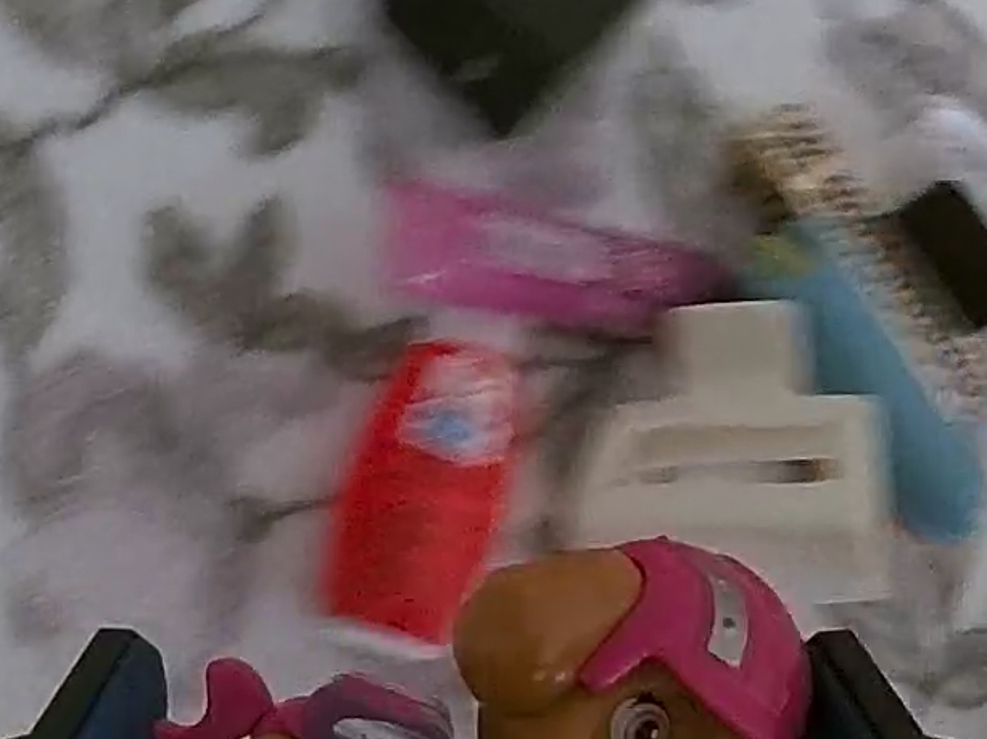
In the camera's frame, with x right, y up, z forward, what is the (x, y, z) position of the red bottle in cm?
[-0.7, -1.8, 16.1]

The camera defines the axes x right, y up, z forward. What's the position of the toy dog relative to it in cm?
[1.8, -3.1, 10.0]

